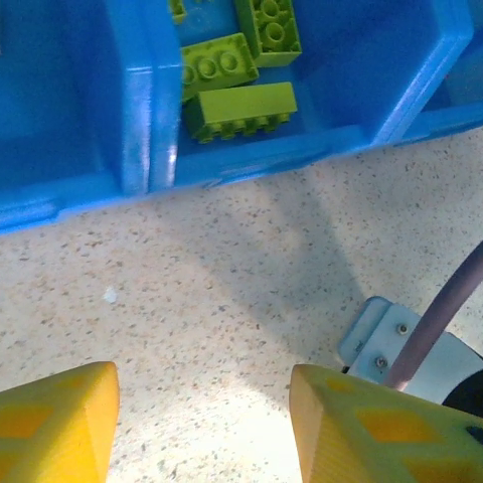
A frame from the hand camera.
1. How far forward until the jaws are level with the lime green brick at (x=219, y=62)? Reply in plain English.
The along-axis distance from the fingertips to the lime green brick at (x=219, y=62) works out to 20.9 centimeters.
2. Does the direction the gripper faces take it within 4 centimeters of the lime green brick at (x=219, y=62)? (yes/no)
No
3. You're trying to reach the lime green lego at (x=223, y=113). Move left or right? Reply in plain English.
Relative to the end effector, the lime green lego at (x=223, y=113) falls on the right.
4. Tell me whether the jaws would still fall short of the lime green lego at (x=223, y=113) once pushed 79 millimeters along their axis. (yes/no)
Yes
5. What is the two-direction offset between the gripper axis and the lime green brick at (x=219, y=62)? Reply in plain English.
The sideways and vertical offset from the gripper's axis to the lime green brick at (x=219, y=62) is 0.9 centimeters right and 6.1 centimeters up.
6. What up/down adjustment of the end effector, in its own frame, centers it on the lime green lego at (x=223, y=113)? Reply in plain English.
The TCP, moving up or down in the tool frame to center on the lime green lego at (x=223, y=113), needs to go 3.5 centimeters up.
